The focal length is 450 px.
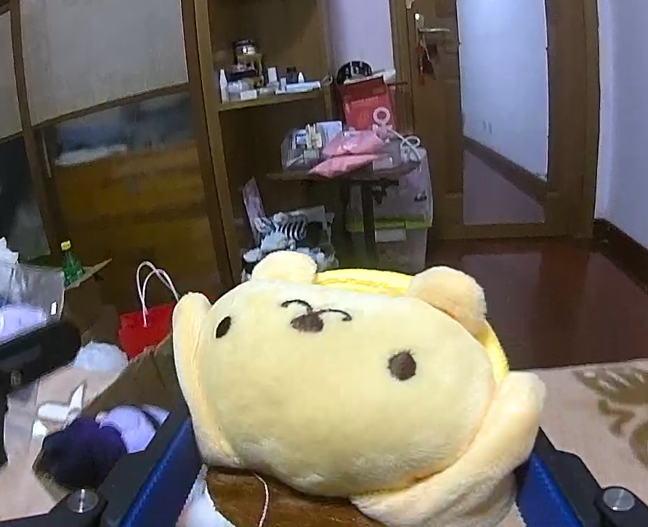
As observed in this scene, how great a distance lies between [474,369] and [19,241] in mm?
1984

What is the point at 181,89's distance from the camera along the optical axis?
3.970 ft

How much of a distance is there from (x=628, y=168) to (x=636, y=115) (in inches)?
9.38

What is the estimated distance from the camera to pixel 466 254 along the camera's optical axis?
6.114ft

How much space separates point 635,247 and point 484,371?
190.8 centimetres

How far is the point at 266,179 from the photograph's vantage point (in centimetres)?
151.1

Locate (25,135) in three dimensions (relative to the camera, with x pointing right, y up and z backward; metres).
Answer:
(-1.056, 0.463, -1.285)

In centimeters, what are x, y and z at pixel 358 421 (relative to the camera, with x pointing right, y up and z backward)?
(0.7, -3.2, -8.7)

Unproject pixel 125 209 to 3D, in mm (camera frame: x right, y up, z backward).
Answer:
(-691, 192, -1449)

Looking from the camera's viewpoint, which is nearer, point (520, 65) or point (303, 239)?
point (303, 239)

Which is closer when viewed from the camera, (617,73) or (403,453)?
(403,453)

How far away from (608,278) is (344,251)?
3.466ft

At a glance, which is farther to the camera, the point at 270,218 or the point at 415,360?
the point at 270,218

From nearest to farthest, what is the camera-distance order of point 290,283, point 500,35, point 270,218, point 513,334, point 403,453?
point 403,453, point 290,283, point 513,334, point 270,218, point 500,35

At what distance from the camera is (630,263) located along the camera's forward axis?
156.8 cm

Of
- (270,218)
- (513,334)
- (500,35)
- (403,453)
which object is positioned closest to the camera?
(403,453)

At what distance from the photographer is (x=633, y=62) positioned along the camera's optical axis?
136.8 cm

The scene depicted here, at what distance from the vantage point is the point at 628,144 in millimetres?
1528

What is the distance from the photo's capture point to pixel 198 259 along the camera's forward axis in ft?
4.811

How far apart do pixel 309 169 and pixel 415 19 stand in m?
0.925

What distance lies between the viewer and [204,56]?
3.808 ft

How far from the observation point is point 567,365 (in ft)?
3.631

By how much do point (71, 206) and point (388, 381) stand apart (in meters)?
1.676
